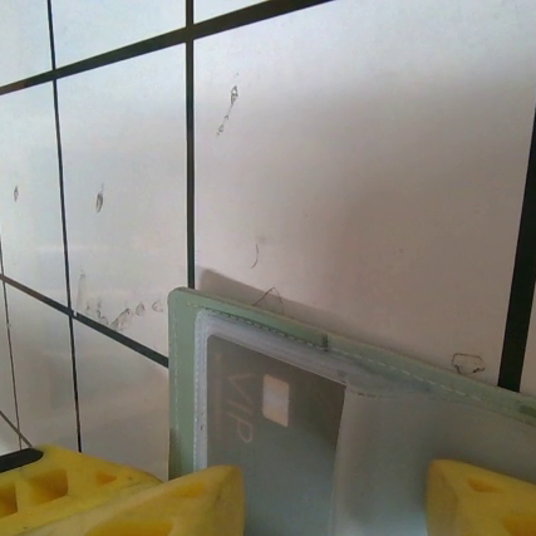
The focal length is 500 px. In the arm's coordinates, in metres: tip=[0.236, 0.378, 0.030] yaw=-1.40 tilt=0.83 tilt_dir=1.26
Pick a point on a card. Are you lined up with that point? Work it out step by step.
Card: at (280, 452)
Where the gripper would land if it went straight down: (371, 470)
Error right in the picture ≈ -0.027 m
Error up in the picture ≈ -0.003 m
Picture right, in the arm's axes = (cos(yaw), sin(yaw)) = (cos(-1.40), sin(-1.40)) = (0.170, -0.985)
Picture up, in the arm's axes = (-sin(yaw), cos(yaw)) = (0.985, 0.170)
Move = error right * picture right + error up * picture up = -0.027 * (0.170, -0.985) + (-0.003) * (0.985, 0.170) = (-0.008, 0.026) m
New position = tip + move = (0.236, 0.378) + (-0.008, 0.026) = (0.228, 0.404) m
Distance to move = sqrt((-0.008)^2 + 0.026^2) = 0.027 m
Lined up (within 0.02 m)? 0.027 >= 0.02, so no
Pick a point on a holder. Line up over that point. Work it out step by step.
Holder: at (180, 377)
Where the gripper would land if it went straight down: (371, 470)
Error right in the picture ≈ -0.071 m
Error up in the picture ≈ 0.008 m
Picture right, in the arm's axes = (cos(yaw), sin(yaw)) = (cos(-1.40), sin(-1.40)) = (0.170, -0.985)
Picture up, in the arm's axes = (-sin(yaw), cos(yaw)) = (0.985, 0.170)
Move = error right * picture right + error up * picture up = -0.071 * (0.170, -0.985) + 0.008 * (0.985, 0.170) = (-0.004, 0.071) m
New position = tip + move = (0.236, 0.378) + (-0.004, 0.071) = (0.232, 0.449) m
Distance to move = sqrt((-0.004)^2 + 0.071^2) = 0.071 m
Already lined up (within 0.02 m)? 0.071 >= 0.02, so no
